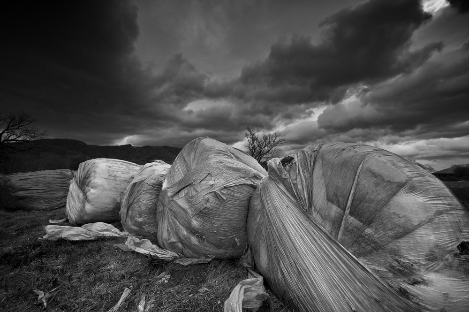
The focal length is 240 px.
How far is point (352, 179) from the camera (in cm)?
173.1
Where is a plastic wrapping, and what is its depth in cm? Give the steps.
Pixel: (207, 200)
Edges: (189, 257), (225, 144)
Size in pixels = sqrt((225 - 189)^2 + (257 - 144)^2) = 119 px
True size: about 122.0 cm
Distance from the camera = focal length * true size / size in pixels = 240 * 122.0 / 119 = 246.1 cm
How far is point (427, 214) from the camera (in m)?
1.512
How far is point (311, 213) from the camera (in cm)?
183.9
